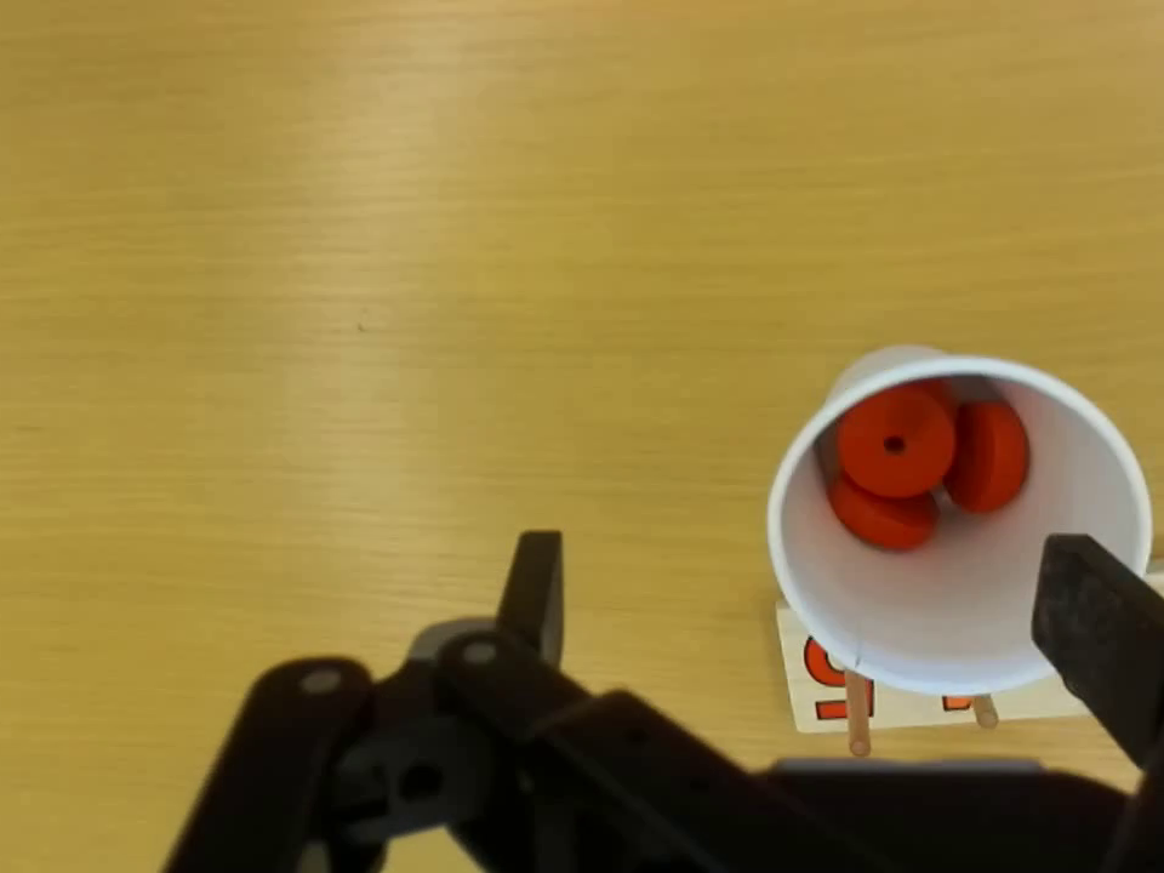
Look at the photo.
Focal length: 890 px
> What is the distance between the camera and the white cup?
25.6 centimeters
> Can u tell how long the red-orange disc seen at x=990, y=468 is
3.5 centimeters
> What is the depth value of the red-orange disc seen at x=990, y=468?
27.3 centimeters
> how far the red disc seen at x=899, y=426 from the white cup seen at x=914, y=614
6.2 centimeters
